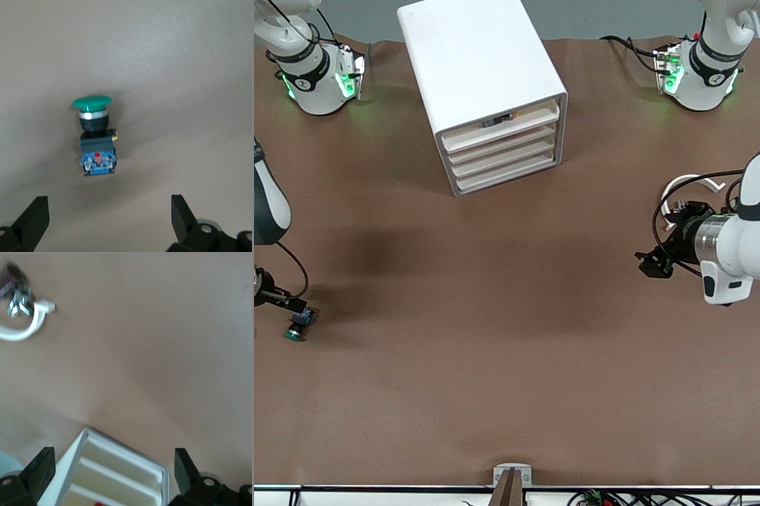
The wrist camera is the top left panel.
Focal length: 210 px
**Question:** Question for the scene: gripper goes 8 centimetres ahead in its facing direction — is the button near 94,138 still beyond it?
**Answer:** no

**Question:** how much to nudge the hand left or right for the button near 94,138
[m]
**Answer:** 0.017 metres to the left

